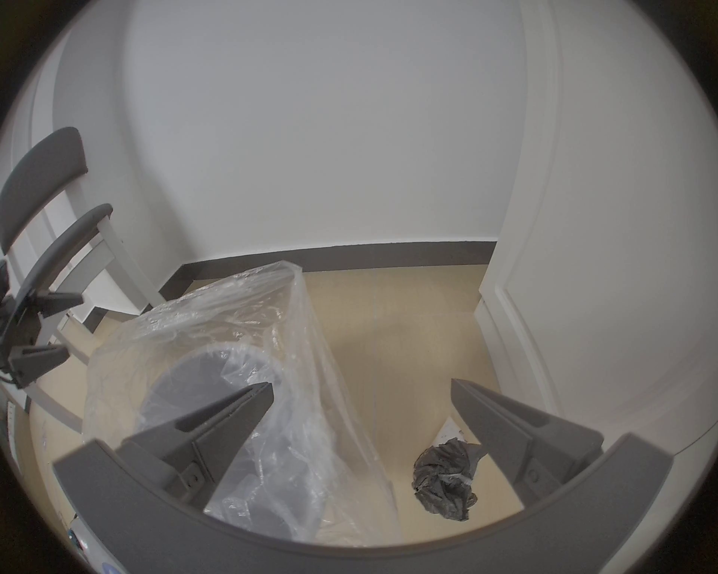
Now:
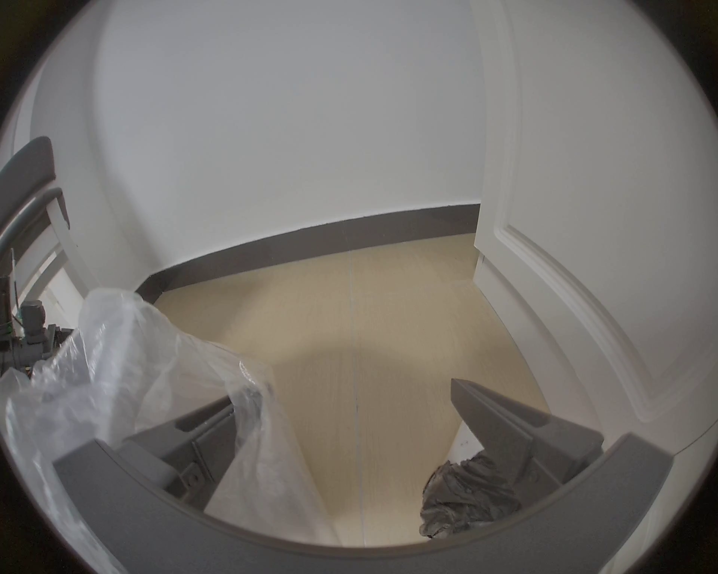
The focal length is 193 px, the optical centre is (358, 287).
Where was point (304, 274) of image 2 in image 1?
[332, 286]
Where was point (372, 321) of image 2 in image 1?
[389, 339]
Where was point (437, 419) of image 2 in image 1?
[429, 417]
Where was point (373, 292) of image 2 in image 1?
[391, 313]
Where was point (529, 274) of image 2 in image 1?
[510, 329]
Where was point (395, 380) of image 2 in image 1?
[403, 387]
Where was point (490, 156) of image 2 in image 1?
[504, 230]
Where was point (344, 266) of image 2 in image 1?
[368, 283]
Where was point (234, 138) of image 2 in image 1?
[278, 159]
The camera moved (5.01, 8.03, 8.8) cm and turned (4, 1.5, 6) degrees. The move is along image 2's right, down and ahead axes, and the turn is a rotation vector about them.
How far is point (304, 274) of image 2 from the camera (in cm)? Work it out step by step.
Match in image 1: (332, 286)
Lens distortion: small
Without the rotation = (332, 286) rotated by (-4, -1.5, -6) degrees = (328, 303)
Shift in y = 303 - 274 = 29 px
Pixels from centre = 303 - 287 = 16 px
Depth = (focal length × move down - pixels from centre × move ahead) / shift = (193 × 8.03 - 16 × 8.8) / 29 = (1549.79 - 140.8) / 29 = 1408.99 / 29 = 48.6 cm
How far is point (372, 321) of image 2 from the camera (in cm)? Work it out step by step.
Match in image 1: (389, 339)
Lens distortion: small
Without the rotation = (389, 339) rotated by (-4, -1.5, -6) degrees = (390, 350)
Shift in y = 350 - 321 = 29 px
Pixels from centre = 350 - 287 = 63 px
Depth = (focal length × move down - pixels from centre × move ahead) / shift = (193 × 8.03 - 63 × 8.8) / 29 = (1549.79 - 554.4) / 29 = 995.39 / 29 = 34.3 cm
